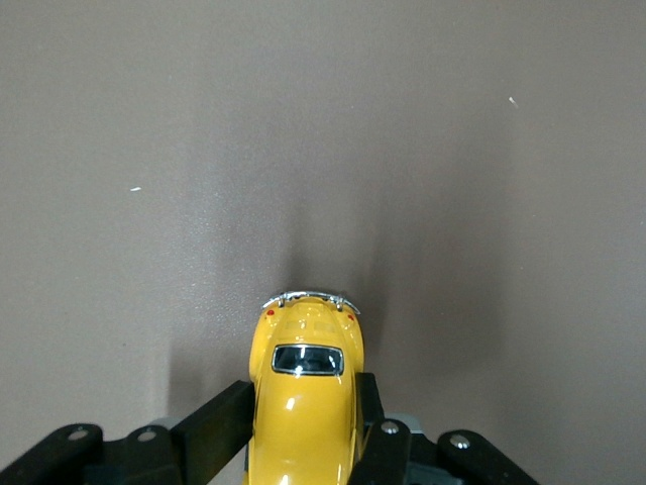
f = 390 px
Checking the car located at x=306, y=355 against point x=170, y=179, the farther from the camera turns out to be point x=170, y=179.
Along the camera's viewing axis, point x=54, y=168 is 172 millimetres out.
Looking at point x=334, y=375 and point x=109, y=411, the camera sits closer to point x=334, y=375.
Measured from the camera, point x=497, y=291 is 180 millimetres away.
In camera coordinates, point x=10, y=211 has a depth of 170 millimetres.
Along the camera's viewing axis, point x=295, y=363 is 140 millimetres out.
